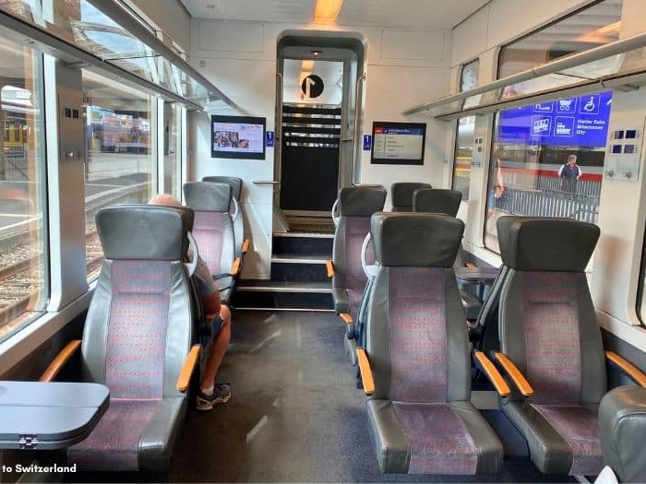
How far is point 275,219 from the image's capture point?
253 inches

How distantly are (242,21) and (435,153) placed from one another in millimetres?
2746

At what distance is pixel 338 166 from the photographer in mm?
7927

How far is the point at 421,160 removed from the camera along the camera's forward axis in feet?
20.6

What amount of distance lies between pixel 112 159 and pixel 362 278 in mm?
2380

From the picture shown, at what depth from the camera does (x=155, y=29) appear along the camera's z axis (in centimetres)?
439

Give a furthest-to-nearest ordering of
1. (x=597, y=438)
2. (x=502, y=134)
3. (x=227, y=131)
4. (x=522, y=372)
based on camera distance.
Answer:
(x=227, y=131), (x=502, y=134), (x=522, y=372), (x=597, y=438)

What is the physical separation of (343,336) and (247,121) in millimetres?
2821

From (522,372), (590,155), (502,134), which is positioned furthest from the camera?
(502,134)

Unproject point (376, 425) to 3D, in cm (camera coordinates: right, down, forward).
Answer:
(26, 88, 246)

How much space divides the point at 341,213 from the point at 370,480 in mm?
2565

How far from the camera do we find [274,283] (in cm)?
592

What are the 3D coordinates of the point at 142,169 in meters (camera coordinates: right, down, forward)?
(-1.75, -0.71, 4.91)

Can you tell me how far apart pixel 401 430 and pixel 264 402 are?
134 cm

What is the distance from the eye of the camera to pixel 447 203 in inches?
191

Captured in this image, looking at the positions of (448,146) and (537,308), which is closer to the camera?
(537,308)

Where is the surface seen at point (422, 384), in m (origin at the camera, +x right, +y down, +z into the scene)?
(0.53, 0.77, 2.76)

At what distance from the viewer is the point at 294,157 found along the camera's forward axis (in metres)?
7.85

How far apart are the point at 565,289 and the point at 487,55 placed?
9.53ft

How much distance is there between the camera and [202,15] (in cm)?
564

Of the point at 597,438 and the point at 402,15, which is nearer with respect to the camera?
the point at 597,438

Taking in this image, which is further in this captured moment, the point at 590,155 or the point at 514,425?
the point at 590,155

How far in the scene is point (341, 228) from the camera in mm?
4737
